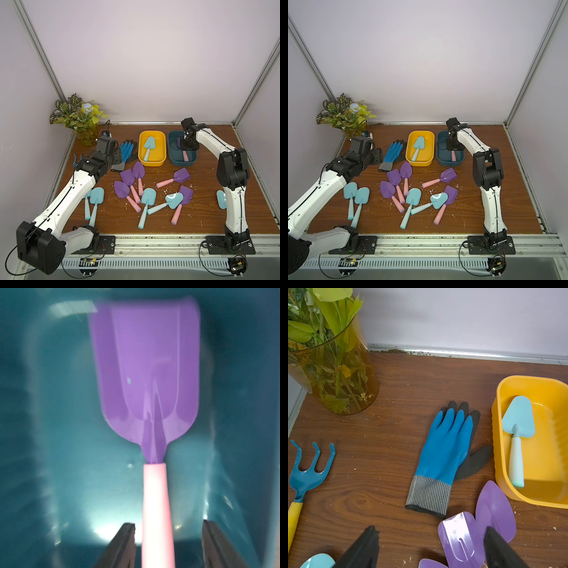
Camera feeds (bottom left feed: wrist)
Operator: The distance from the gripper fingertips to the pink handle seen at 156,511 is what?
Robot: about 22 millimetres
